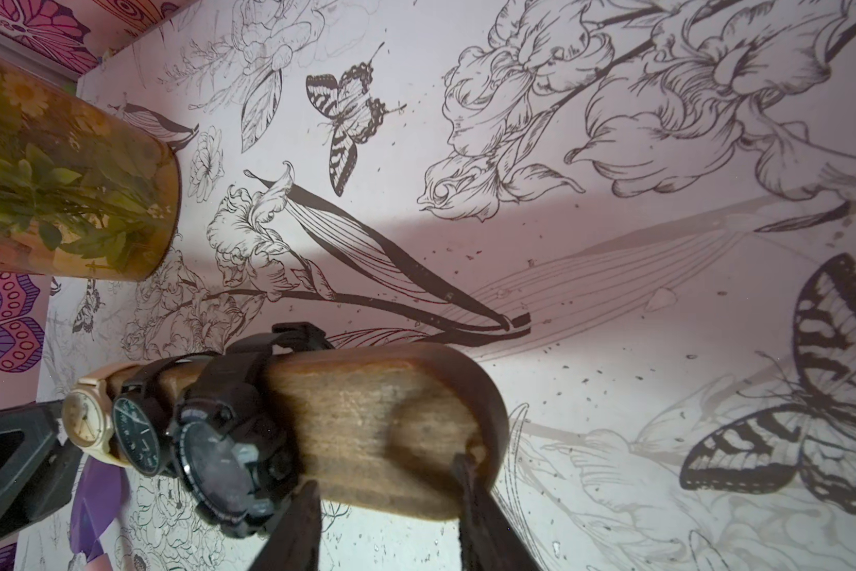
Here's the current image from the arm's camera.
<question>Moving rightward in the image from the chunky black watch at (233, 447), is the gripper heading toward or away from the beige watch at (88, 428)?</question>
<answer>Away from.</answer>
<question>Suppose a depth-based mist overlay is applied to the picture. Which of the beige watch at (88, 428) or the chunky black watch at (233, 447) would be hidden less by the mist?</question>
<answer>The chunky black watch.</answer>
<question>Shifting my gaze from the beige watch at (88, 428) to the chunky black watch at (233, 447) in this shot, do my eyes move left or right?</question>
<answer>Right.</answer>
